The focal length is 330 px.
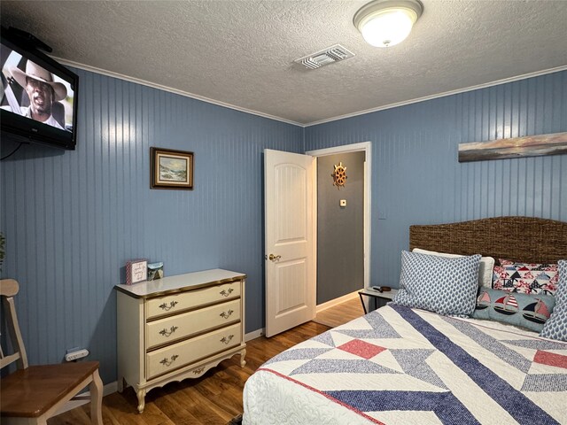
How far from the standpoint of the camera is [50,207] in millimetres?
2297

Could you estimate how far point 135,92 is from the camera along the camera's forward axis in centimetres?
271

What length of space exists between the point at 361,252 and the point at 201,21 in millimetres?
4263

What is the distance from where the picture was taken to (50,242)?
2297 mm

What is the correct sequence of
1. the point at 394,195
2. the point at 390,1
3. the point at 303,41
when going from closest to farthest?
the point at 390,1
the point at 303,41
the point at 394,195

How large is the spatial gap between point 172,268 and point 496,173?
2.96 m

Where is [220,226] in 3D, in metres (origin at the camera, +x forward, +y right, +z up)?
(3.35, -0.65, -0.14)

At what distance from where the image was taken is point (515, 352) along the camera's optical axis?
1775mm

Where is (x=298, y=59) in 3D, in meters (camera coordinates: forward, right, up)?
(2.31, 0.10, 1.08)

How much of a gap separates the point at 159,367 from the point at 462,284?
2307mm

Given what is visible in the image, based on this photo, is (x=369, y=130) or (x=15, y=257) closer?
(x=15, y=257)

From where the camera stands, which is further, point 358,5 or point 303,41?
point 303,41

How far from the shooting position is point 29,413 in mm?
1535

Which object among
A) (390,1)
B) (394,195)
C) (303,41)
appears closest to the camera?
(390,1)

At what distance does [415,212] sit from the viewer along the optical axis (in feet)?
10.9

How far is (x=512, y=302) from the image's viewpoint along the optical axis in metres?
2.24

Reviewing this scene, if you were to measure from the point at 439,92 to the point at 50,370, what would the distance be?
12.1ft

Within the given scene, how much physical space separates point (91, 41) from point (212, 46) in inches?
29.3

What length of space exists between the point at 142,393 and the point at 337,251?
10.5 ft

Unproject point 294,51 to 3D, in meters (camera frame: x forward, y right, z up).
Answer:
(2.21, 0.07, 1.09)

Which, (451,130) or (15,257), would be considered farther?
(451,130)

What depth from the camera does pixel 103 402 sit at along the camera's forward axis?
8.11 feet

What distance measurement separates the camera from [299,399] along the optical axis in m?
1.42
